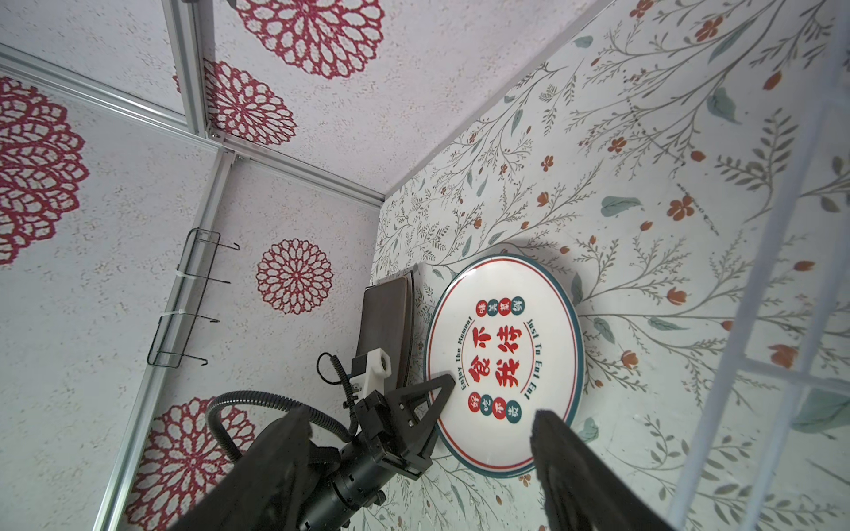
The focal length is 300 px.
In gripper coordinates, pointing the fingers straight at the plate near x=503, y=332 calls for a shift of 9.1 centimetres right and 12.4 centimetres down.
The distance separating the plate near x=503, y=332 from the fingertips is 24.5 centimetres.
